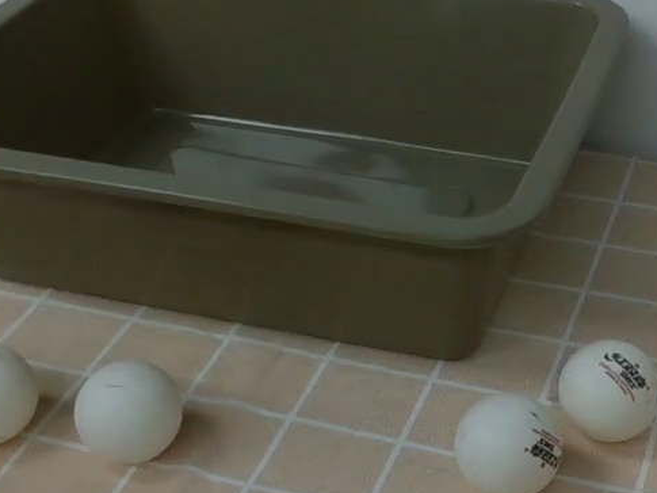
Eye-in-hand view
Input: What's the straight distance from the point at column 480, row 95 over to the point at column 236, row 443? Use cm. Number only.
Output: 25.1
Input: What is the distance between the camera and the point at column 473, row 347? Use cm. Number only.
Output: 52.6
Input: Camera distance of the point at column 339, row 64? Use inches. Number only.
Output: 26.6
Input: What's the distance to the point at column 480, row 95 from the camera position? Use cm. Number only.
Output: 65.2
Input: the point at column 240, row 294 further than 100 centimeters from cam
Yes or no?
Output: no
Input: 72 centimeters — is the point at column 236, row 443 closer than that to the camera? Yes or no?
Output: yes
